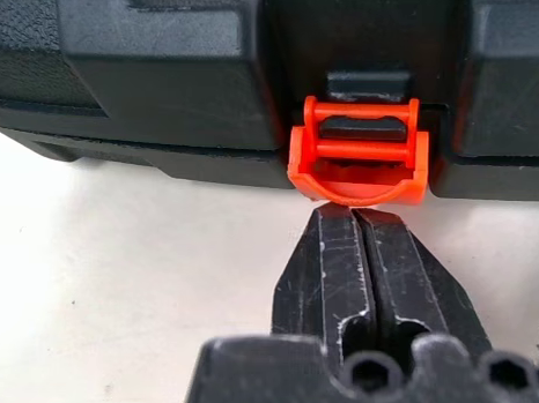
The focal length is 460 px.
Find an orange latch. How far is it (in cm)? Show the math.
Location: (346, 172)
Edge pixels: (291, 150), (427, 153)
Size in the image = √((427 - 291)² + (153 - 150)²) = 136 px
True size ≈ 2.6 cm
Distance from the camera = focal length × true size / size in the image = 460 × 2.6 / 136 = 8.8 cm
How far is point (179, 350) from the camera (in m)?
0.116
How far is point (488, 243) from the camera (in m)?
0.115
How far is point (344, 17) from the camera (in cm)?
7.6
